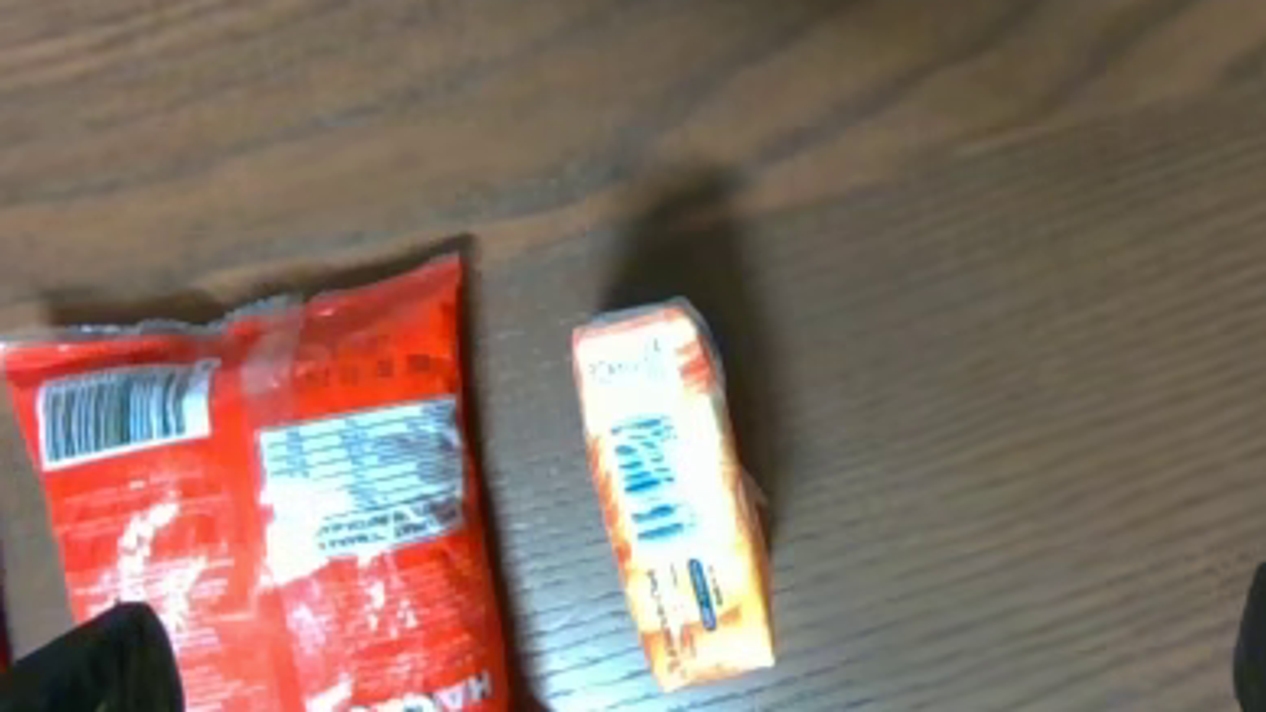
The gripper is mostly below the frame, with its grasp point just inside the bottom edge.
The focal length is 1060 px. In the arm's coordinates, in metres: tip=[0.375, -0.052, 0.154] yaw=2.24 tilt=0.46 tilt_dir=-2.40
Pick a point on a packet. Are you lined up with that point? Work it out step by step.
Packet: at (665, 463)
Going straight down, the gripper lands at: (703, 486)
Offset right in the image: about -0.008 m
Offset up in the image: about 0.005 m
Image right, in the arm's axes = (cos(yaw), sin(yaw)) = (cos(2.24), sin(2.24)) = (-0.620, 0.784)
Image up, in the arm's axes = (-sin(yaw), cos(yaw)) = (-0.784, -0.620)
Move = offset right * image right + offset up * image up = -0.008 * (-0.620, 0.784) + 0.005 * (-0.784, -0.620) = (0.001, -0.009) m
Target = tip + move = (0.375, -0.052) + (0.001, -0.009) = (0.376, -0.061) m
Length of the move = sqrt(0.001^2 + (-0.009)^2) = 0.009 m
Lined up (within 0.02 m)? 0.009 < 0.02, so yes
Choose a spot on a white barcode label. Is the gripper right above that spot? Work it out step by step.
White barcode label: at (115, 411)
Going straight down, the gripper lands at: (703, 486)
Offset right in the image: about -0.132 m
Offset up in the image: about 0.012 m
Image right, in the arm's axes = (cos(yaw), sin(yaw)) = (cos(2.24), sin(2.24)) = (-0.620, 0.784)
Image up, in the arm's axes = (-sin(yaw), cos(yaw)) = (-0.784, -0.620)
Move = offset right * image right + offset up * image up = -0.132 * (-0.620, 0.784) + 0.012 * (-0.784, -0.620) = (0.072, -0.111) m
Target = tip + move = (0.375, -0.052) + (0.072, -0.111) = (0.447, -0.163) m
Length of the move = sqrt(0.072^2 + (-0.111)^2) = 0.132 m
Lined up (within 0.02 m)? 0.132 >= 0.02, so no
